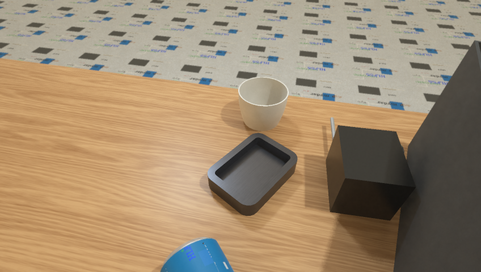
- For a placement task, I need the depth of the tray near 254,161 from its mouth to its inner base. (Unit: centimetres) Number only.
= 1.3
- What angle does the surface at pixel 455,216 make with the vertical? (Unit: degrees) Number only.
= 0
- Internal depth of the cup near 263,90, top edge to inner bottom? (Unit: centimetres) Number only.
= 4.5
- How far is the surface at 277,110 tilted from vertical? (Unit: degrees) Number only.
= 4
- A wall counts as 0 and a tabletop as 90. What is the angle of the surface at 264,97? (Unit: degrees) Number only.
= 11
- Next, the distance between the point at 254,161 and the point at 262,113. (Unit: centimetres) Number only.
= 6.5
